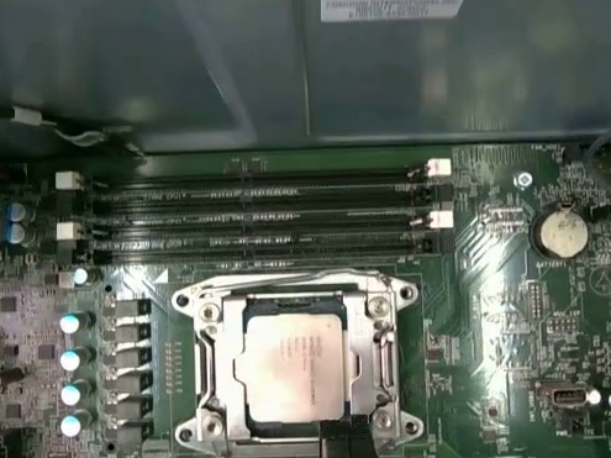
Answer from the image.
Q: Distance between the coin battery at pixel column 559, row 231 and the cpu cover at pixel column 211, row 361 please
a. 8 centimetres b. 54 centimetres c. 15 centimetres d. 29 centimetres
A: c
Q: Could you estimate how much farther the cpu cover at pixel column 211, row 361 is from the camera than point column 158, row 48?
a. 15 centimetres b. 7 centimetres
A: b
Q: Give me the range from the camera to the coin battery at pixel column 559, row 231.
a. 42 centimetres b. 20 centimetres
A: b
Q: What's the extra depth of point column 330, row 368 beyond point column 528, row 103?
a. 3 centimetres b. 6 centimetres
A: a
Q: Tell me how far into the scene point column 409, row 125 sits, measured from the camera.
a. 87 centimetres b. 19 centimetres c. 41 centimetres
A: b
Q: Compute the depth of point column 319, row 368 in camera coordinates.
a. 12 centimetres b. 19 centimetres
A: b
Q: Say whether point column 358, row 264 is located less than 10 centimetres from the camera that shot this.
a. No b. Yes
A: a
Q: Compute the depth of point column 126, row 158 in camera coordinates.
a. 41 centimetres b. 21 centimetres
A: b
